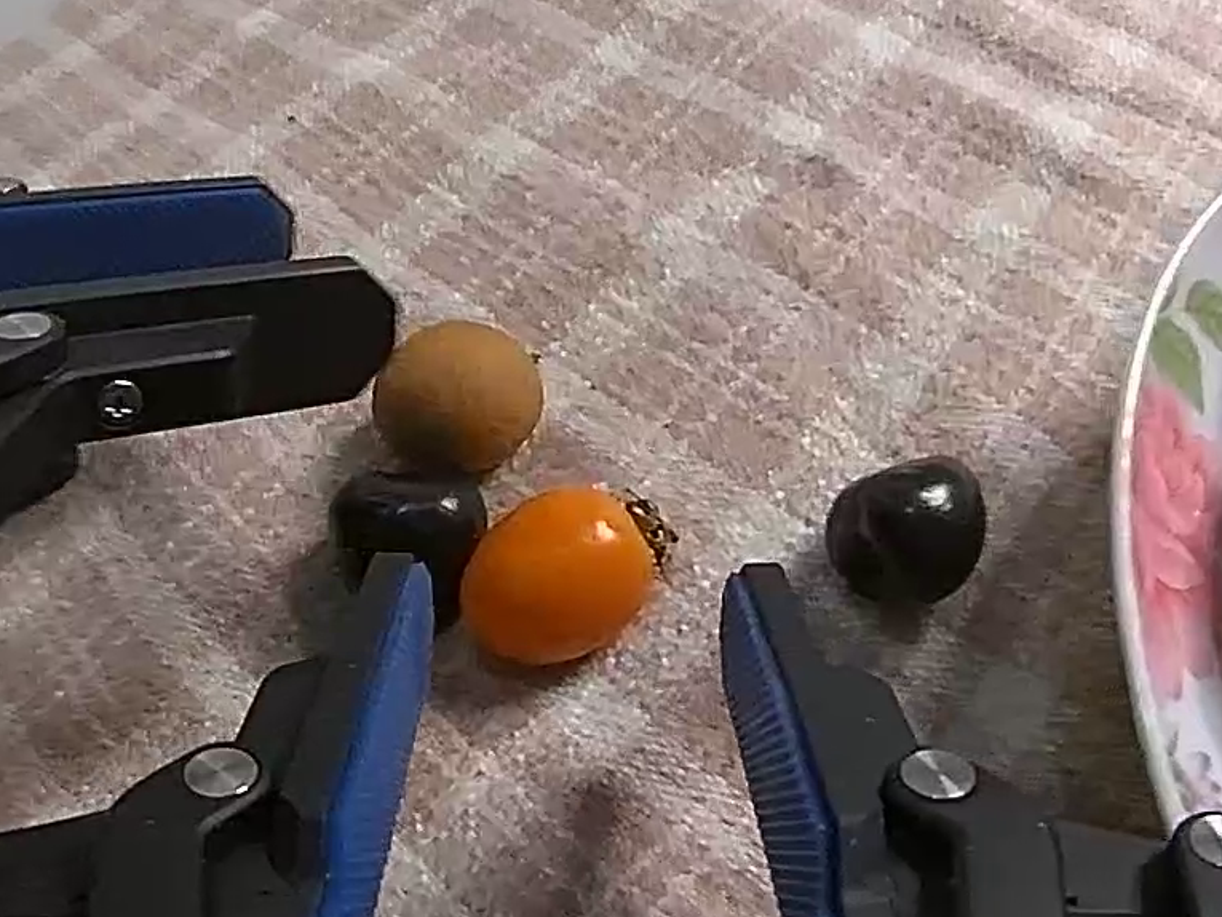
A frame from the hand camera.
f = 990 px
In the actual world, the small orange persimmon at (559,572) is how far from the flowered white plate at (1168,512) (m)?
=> Estimated: 0.086 metres.
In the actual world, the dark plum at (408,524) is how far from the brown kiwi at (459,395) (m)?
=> Estimated: 0.023 metres.
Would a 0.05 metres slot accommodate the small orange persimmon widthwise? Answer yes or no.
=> yes
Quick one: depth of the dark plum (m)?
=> It's roughly 0.147 metres from the lens.
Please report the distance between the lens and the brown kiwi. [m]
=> Approximately 0.157 metres.
